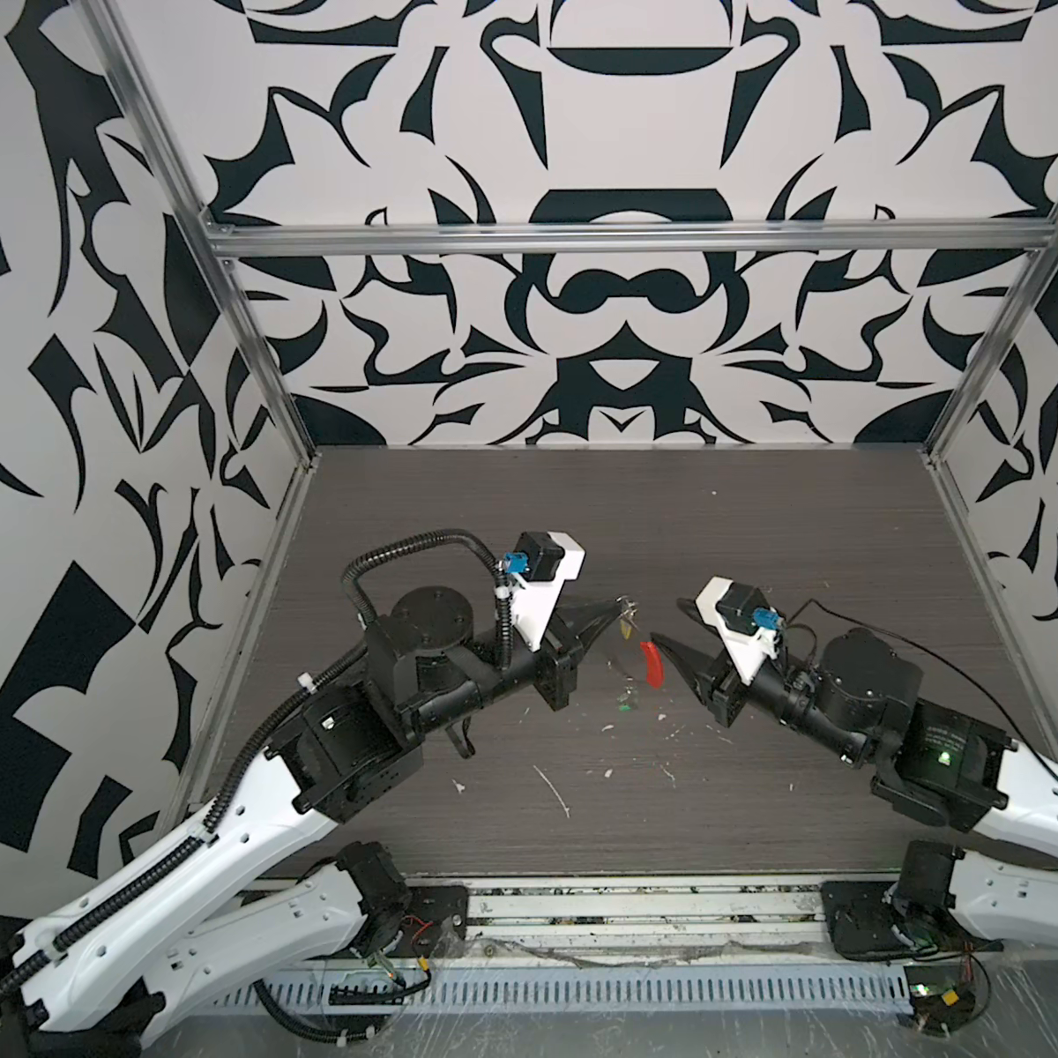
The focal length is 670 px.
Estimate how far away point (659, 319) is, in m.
1.079
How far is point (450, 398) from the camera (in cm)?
119.3
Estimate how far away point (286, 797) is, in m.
0.446
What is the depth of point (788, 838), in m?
0.815
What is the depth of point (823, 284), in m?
1.026
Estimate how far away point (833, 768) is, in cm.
87.4
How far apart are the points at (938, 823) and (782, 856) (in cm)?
35.2
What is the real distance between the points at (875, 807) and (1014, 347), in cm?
74.8
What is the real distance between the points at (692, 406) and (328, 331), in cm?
63.2
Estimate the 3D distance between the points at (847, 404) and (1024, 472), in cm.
30.2
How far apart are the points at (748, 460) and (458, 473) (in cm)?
54.0
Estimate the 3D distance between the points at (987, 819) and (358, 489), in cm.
105.3
